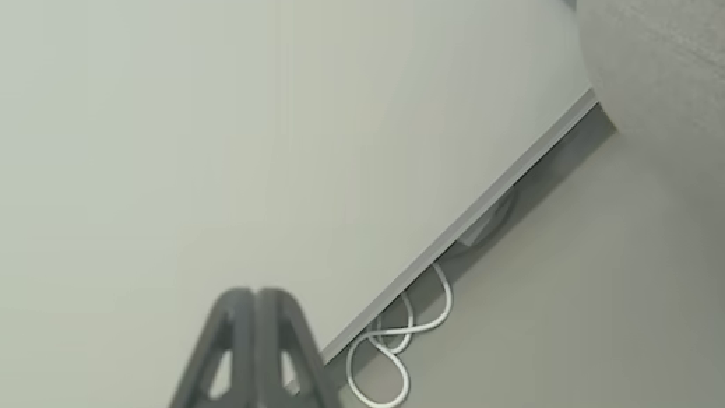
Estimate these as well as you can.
Need depth of the spot at pixel (648, 28) from the camera.
A: 7.8 cm
B: 16.7 cm
C: 35.8 cm
D: 76.6 cm
Answer: C: 35.8 cm
What's the distance from my viewpoint to the spot at pixel (236, 44)?
A: 116.7 cm
B: 41.2 cm
C: 69.3 cm
D: 196.5 cm
Answer: C: 69.3 cm
Estimate the camera's range to the spot at pixel (412, 333).
A: 190.9 cm
B: 90.6 cm
Answer: B: 90.6 cm
What's the distance to the spot at pixel (116, 327) from the camera position?
A: 80.9 cm
B: 165.9 cm
Answer: A: 80.9 cm
